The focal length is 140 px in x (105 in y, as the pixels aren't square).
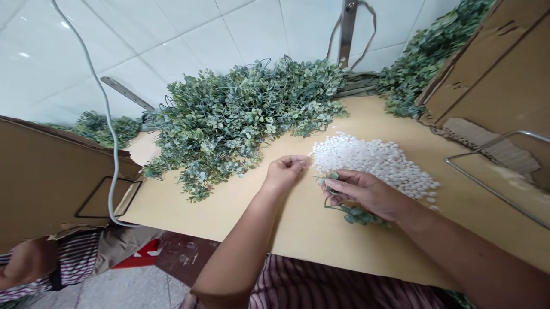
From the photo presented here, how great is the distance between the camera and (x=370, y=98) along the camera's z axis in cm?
41.3

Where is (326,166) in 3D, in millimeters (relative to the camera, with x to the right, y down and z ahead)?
(121, 33, 295)

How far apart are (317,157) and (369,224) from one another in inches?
7.04

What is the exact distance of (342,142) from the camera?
1.065 feet

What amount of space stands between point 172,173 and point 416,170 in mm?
663

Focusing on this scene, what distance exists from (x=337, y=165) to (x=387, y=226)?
14.4cm

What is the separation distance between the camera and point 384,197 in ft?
0.518

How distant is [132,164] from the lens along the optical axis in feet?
1.676

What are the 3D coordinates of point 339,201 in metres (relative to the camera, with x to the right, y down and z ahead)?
(0.109, 0.097, 0.214)

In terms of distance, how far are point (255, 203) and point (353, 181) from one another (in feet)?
0.521

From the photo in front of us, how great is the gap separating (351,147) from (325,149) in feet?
0.179

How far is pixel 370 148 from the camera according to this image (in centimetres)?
28.9

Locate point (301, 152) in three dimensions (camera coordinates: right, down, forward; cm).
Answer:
(8.0, -1.0, 34.7)

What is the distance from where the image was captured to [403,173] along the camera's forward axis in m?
0.243

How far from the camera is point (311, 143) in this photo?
357 millimetres

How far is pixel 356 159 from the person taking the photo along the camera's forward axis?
0.907 feet

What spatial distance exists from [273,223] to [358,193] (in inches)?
6.03

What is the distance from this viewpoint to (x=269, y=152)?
1.255 feet
